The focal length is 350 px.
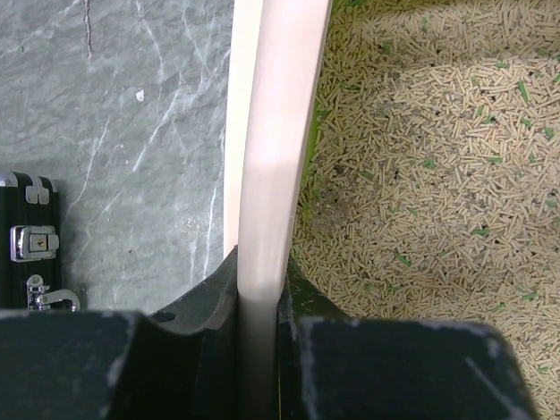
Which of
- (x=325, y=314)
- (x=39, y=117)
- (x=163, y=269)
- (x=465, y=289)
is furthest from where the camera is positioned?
(x=39, y=117)

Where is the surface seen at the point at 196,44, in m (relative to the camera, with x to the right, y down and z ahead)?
(-0.074, -0.147, 0.309)

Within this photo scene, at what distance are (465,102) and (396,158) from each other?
0.059 metres

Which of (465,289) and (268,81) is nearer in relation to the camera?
(268,81)

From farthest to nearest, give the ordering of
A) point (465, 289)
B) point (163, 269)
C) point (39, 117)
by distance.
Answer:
1. point (39, 117)
2. point (163, 269)
3. point (465, 289)

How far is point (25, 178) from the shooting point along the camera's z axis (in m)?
0.282

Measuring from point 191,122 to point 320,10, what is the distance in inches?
9.67

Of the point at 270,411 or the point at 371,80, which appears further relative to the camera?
the point at 371,80

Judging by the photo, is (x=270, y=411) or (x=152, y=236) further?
(x=152, y=236)

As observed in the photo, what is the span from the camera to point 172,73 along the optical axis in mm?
311

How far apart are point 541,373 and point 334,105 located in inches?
9.07

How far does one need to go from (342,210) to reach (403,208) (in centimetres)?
4.3

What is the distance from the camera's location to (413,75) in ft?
0.806

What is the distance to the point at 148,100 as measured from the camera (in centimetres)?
31.3

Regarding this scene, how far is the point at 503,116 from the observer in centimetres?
23.4

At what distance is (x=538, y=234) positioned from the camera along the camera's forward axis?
0.226 metres

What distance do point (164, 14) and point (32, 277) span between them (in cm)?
25.2

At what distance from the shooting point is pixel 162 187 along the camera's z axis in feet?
0.999

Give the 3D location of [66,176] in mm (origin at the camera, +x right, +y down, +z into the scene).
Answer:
(-197, -31, 321)

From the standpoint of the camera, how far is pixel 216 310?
0.080 metres

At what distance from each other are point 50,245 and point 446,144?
0.320 metres

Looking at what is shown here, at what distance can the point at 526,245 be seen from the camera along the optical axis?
8.99 inches

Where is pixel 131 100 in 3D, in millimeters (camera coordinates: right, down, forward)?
(-135, -99, 316)
